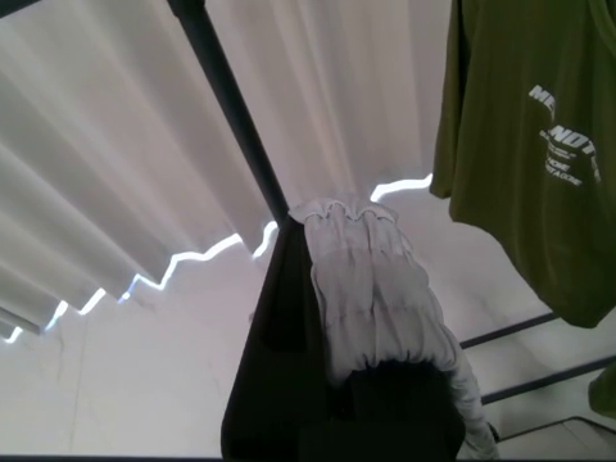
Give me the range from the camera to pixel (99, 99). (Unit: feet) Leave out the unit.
3.2
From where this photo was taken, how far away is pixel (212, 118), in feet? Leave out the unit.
3.7
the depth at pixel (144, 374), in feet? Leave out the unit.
4.3
